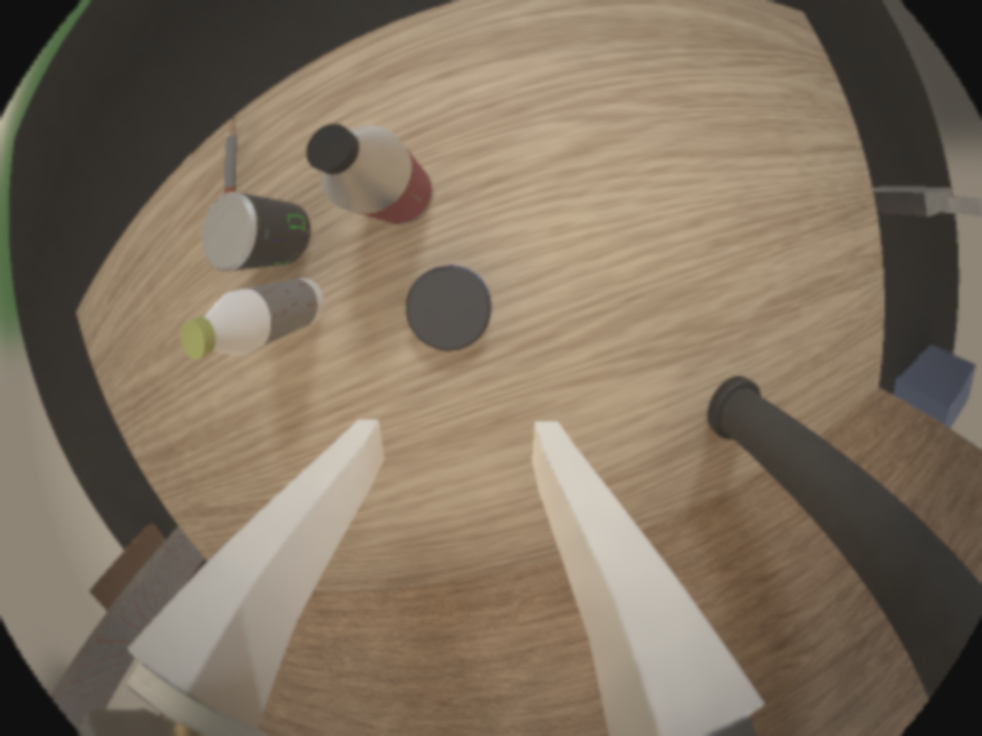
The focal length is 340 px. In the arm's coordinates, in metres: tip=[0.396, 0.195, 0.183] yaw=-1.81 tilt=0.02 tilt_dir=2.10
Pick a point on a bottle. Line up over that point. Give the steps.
Bottle: at (371, 173)
Where the gripper would land: (479, 319)
Error right in the image ≈ -0.066 m
Error up in the image ≈ 0.117 m
Image right, in the arm's axes = (cos(yaw), sin(yaw)) = (cos(-1.81), sin(-1.81)) = (-0.237, -0.972)
Image up, in the arm's axes = (-sin(yaw), cos(yaw)) = (0.972, -0.237)
Move = error right × image right + error up × image up = -0.066 × (-0.237, -0.972) + 0.117 × (0.972, -0.237) = (0.129, 0.036) m
Target = tip + move = (0.396, 0.195) + (0.129, 0.036) = (0.525, 0.231) m
Length of the move = √(0.129² + 0.036²) = 0.134 m
Lined up before the move (within 0.02 m)? 0.134 ≥ 0.02, so no
